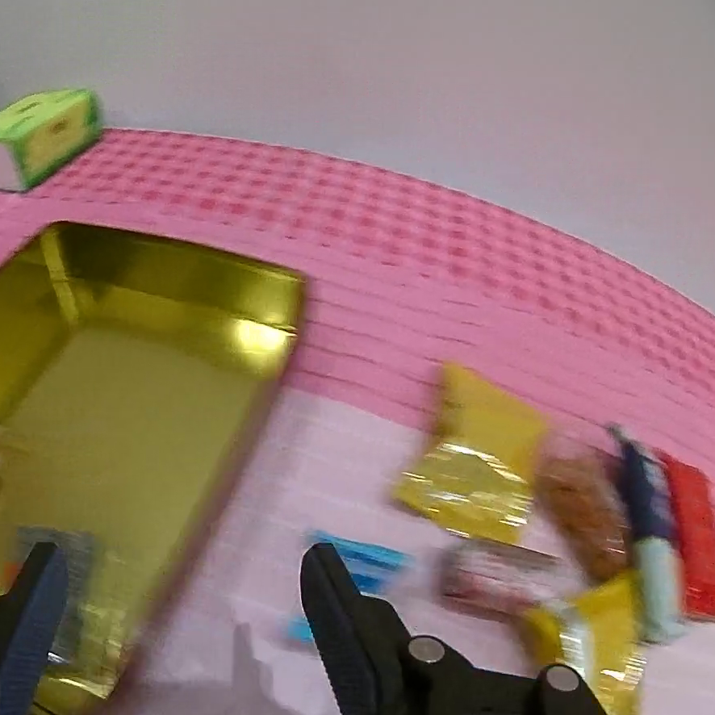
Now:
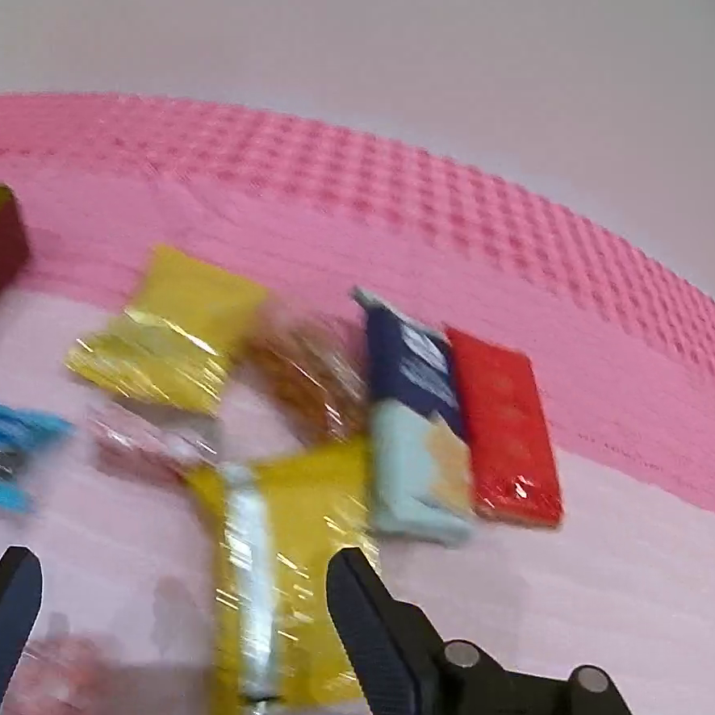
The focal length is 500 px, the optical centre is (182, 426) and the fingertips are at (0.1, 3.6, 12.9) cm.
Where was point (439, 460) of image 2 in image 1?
[675, 580]
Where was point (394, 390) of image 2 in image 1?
[650, 524]
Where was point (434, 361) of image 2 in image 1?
[664, 489]
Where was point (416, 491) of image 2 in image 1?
[669, 609]
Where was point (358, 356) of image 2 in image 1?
[617, 487]
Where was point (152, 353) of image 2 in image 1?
[470, 485]
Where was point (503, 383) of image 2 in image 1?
[695, 502]
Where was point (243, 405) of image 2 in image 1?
[539, 534]
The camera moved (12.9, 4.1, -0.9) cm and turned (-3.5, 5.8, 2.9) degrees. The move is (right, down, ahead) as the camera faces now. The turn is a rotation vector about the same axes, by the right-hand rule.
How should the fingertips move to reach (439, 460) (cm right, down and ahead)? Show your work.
In image 1: (675, 580)
Lens distortion: too large to triangulate
Estimated depth ~ 18.2 cm
Right of the camera ~ 10.4 cm
Down from the camera ~ 1.4 cm
From the fingertips = (right, down, depth) - fingertips = (10.4, 1.4, 18.2) - (0.1, 3.6, 12.9) = (10.3, -2.2, 5.3) cm
Is that point where the fingertips would close? no
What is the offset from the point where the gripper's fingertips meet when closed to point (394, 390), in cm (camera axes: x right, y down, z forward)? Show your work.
In image 1: (650, 524)
Lens distortion: too large to triangulate
Estimated depth ~ 19.2 cm
Right of the camera ~ 8.7 cm
Down from the camera ~ -1.4 cm
From the fingertips = (right, down, depth) - fingertips = (8.7, -1.4, 19.2) - (0.1, 3.6, 12.9) = (8.6, -5.0, 6.3) cm
Is that point where the fingertips would close? no
